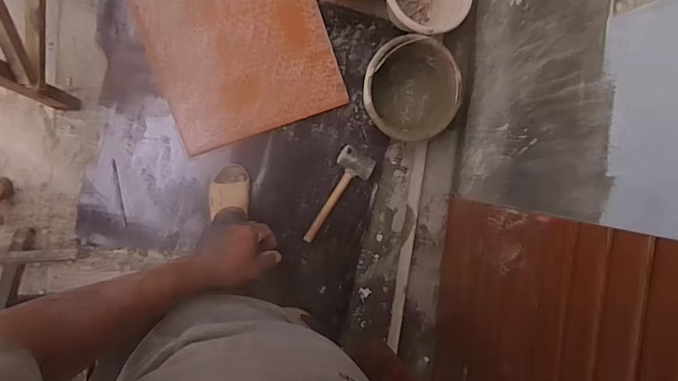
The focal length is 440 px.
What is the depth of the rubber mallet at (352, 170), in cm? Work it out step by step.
Opposite edges: (362, 153), (304, 240)
Physical size ~ 31.5 cm
Size in the image = sqrt((362 - 304)**2 + (240 - 153)**2) = 105 px
Distance = focal length * physical size / size in the image = 440 * 31.5 / 105 = 132.0 cm
